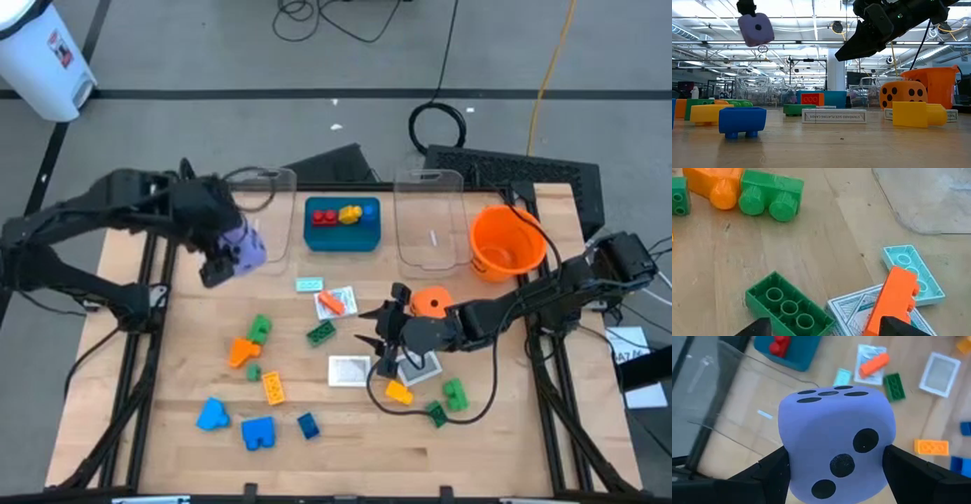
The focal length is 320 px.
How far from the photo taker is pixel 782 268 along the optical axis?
287mm

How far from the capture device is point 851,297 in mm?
254

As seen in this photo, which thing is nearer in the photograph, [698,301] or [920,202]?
[698,301]

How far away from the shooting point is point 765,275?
0.277 m

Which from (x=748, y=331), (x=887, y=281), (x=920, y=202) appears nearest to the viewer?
(x=748, y=331)

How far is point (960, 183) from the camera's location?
1.034 ft

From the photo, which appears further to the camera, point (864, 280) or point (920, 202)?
point (920, 202)

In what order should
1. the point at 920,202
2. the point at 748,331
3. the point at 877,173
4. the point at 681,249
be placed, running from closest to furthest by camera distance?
the point at 748,331, the point at 681,249, the point at 920,202, the point at 877,173

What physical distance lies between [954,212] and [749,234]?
0.693ft

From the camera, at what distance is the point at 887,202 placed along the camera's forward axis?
0.389 meters

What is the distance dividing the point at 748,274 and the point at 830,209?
130mm

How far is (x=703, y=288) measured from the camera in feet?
0.837

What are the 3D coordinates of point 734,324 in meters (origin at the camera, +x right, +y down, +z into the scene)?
(-0.067, 0.056, 0.238)

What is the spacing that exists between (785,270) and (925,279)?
0.412 feet

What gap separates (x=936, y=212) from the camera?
13.34 inches

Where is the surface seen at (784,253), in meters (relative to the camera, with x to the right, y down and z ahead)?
(-0.036, 0.002, 0.300)

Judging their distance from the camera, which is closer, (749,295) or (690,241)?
(749,295)

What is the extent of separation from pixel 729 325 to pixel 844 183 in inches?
9.38

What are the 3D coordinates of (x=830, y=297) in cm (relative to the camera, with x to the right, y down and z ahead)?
(0.7, 3.9, 27.4)

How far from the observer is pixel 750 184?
1.041 ft

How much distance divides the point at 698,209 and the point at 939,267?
0.251m

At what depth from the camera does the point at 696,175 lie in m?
0.322

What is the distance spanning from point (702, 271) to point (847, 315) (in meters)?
0.129
